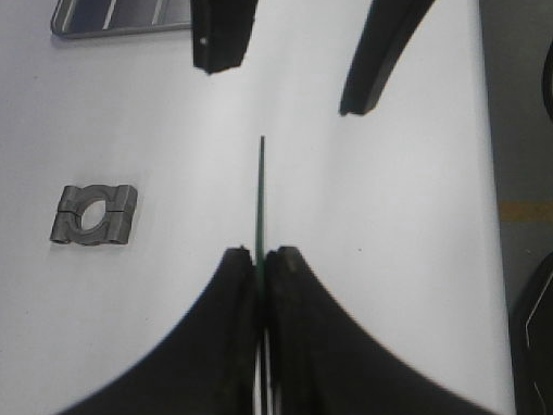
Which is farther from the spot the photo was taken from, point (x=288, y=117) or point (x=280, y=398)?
Point (x=288, y=117)
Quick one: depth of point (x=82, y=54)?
About 417 mm
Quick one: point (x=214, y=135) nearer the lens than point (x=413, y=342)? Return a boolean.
False
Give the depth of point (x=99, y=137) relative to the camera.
About 380 mm
